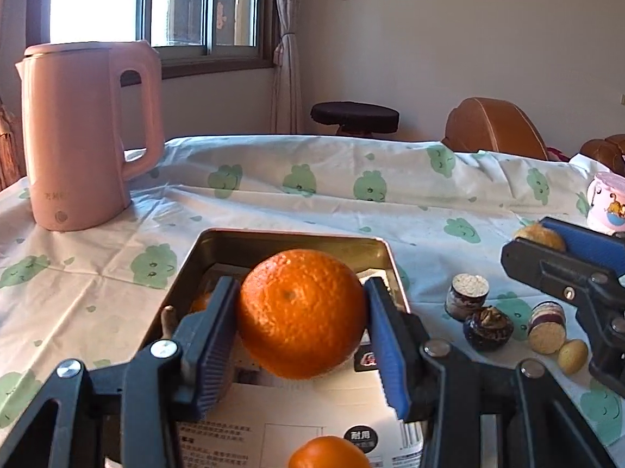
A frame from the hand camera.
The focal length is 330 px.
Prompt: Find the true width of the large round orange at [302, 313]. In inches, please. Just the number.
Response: 1.6

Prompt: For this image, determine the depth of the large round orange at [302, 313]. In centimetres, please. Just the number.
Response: 9.6

